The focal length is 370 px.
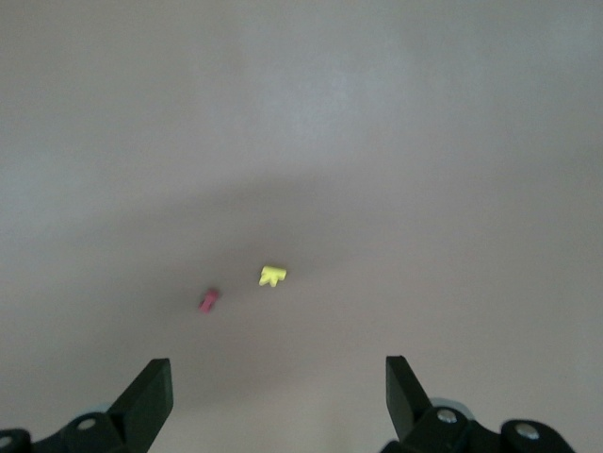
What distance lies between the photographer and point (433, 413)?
105 millimetres

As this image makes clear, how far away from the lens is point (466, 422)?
0.102 meters

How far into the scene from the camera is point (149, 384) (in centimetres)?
12.7

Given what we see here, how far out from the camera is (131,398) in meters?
0.117

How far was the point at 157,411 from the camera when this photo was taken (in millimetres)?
134

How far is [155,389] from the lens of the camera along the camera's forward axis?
0.132 meters

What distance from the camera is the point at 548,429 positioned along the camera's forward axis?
9.7 cm
